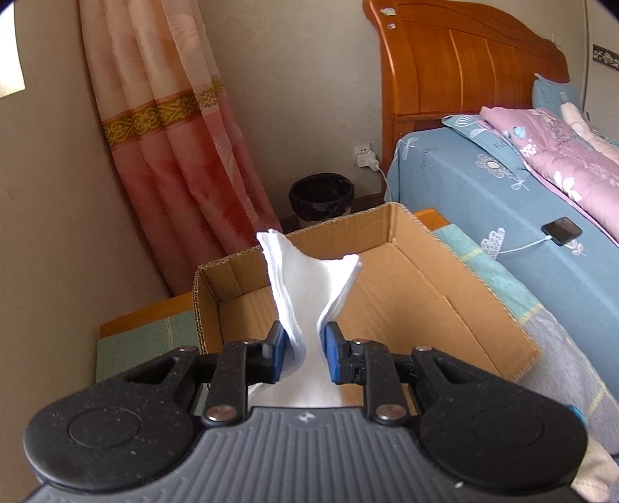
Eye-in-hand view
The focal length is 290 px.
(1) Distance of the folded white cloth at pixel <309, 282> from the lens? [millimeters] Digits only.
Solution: 161
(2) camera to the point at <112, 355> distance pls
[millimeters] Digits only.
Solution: 304
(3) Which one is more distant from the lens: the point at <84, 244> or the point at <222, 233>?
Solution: point at <222, 233>
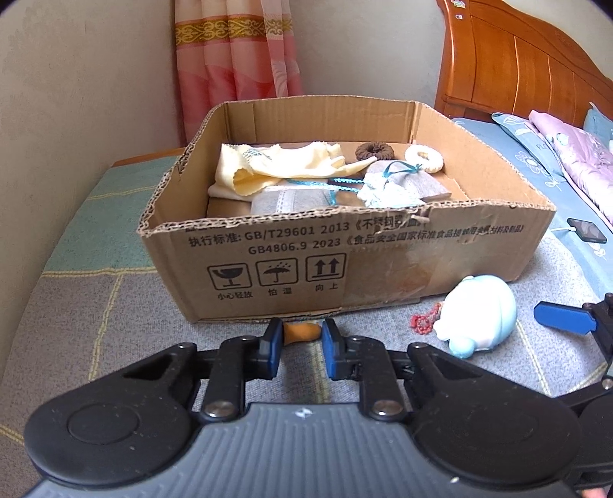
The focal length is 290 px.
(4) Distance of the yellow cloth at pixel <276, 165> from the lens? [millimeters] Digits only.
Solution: 245
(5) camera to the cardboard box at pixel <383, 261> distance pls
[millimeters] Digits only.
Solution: 149
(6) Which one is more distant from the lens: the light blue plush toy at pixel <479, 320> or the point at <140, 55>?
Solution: point at <140, 55>
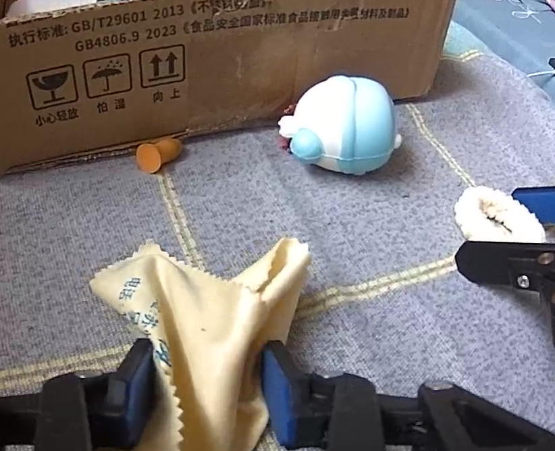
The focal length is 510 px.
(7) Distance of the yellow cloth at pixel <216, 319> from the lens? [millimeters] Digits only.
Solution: 143
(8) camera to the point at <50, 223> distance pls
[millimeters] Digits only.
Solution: 203
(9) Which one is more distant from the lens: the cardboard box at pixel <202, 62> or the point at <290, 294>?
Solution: cardboard box at pixel <202, 62>
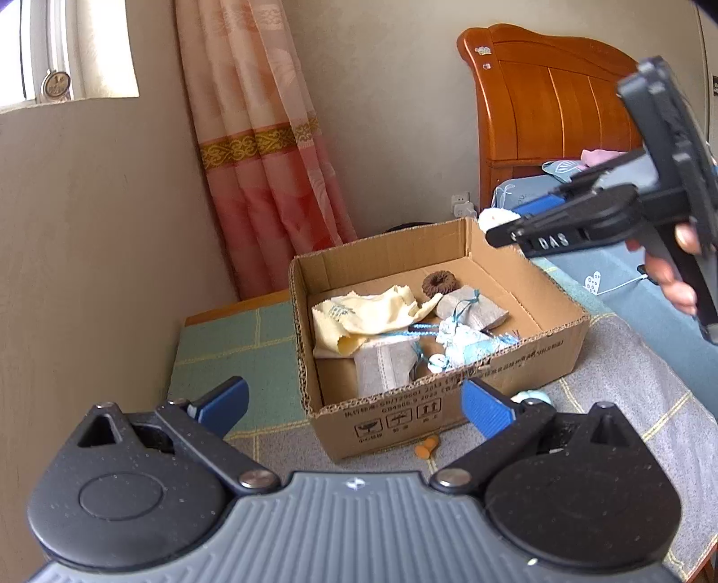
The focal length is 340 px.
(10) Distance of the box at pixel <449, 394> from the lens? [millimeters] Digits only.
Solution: 245
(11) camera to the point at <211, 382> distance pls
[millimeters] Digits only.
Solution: 365
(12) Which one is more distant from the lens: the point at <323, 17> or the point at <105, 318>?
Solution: point at <323, 17>
